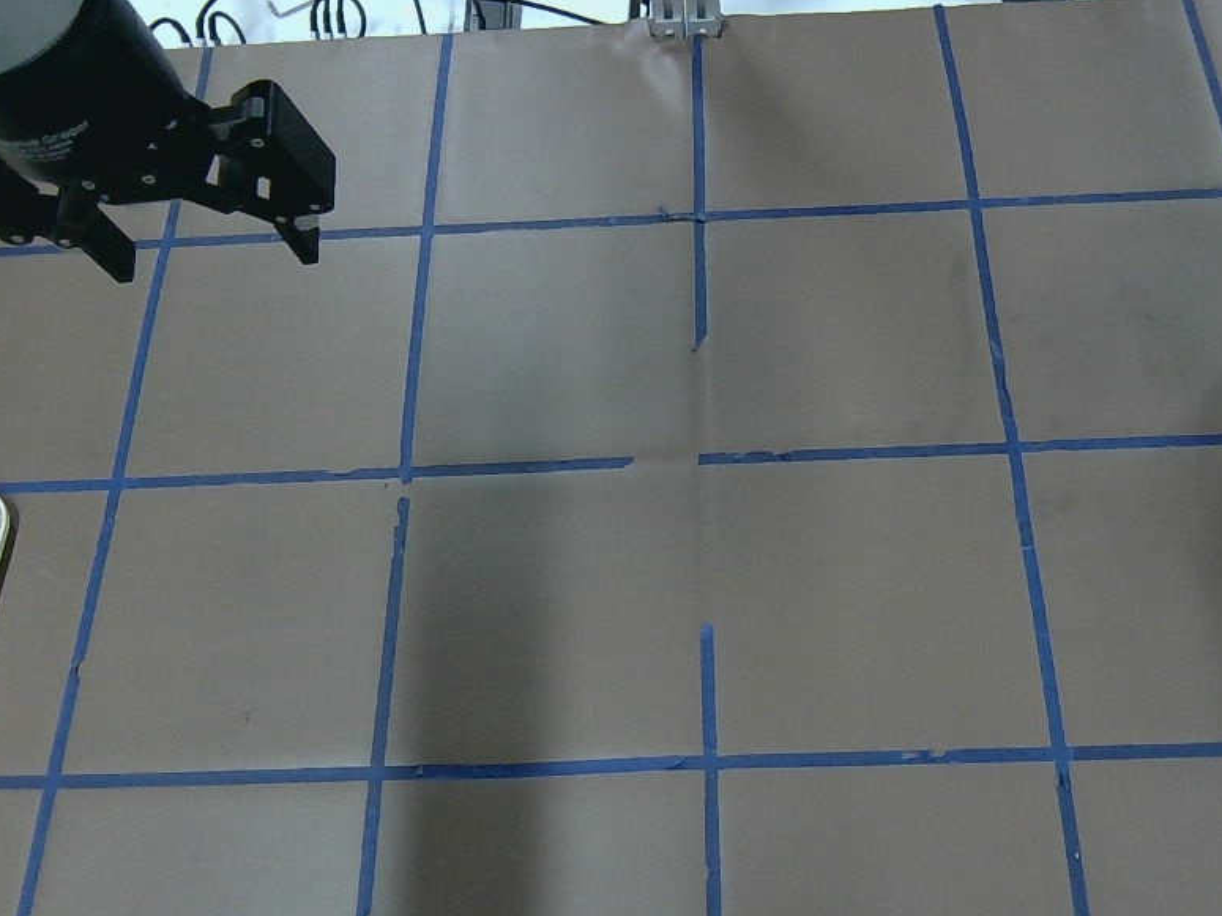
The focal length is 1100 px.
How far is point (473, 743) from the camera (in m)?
0.799
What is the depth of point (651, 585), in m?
0.842
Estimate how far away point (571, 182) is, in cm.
100.2
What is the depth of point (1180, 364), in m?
0.898
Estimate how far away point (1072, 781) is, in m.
0.769
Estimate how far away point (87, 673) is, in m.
0.837
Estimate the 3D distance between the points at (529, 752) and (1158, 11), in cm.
89.0
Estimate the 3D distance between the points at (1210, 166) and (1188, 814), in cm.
56.7
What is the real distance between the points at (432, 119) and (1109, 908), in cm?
87.2
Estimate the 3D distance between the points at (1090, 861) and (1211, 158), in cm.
62.5
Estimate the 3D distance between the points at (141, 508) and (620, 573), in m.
0.399
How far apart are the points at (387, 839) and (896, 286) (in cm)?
59.6
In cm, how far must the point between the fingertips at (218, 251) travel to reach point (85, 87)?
15.5
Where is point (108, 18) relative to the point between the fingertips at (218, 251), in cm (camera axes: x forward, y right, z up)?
-15.2, 2.5, 5.1
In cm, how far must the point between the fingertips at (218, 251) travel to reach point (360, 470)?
37.5
